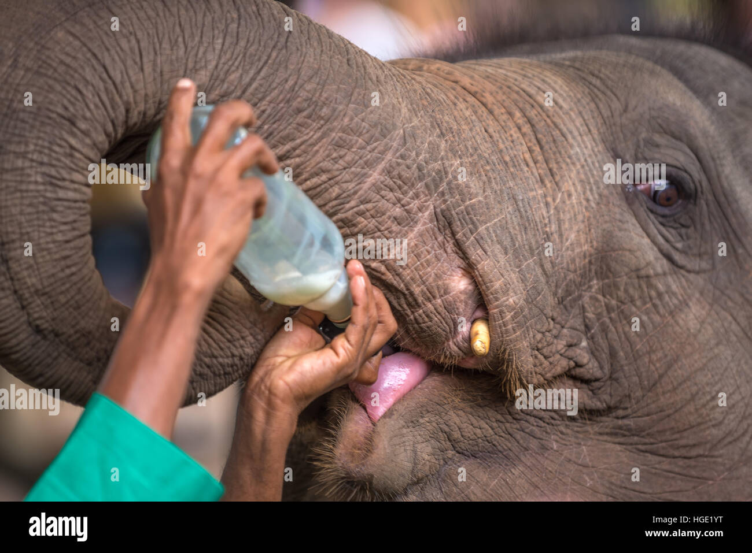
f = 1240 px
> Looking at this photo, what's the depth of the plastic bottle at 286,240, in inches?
Estimated at 42.5 inches.
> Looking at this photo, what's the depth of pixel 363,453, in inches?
Estimated at 51.7 inches.
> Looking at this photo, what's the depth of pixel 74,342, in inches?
Estimated at 42.3 inches.
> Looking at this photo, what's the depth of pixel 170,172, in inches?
Estimated at 35.4 inches.
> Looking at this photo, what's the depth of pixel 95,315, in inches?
Estimated at 42.4 inches.
